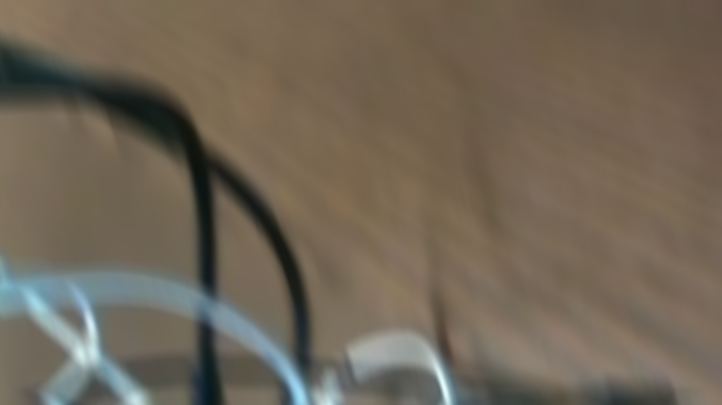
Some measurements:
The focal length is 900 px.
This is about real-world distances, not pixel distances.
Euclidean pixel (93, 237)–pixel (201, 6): 14 cm
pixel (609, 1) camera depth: 35 cm
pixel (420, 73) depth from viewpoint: 39 cm
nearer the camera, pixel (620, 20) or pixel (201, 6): pixel (620, 20)
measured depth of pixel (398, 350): 37 cm
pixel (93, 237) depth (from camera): 49 cm
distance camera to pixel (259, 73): 45 cm
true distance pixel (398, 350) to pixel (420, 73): 12 cm
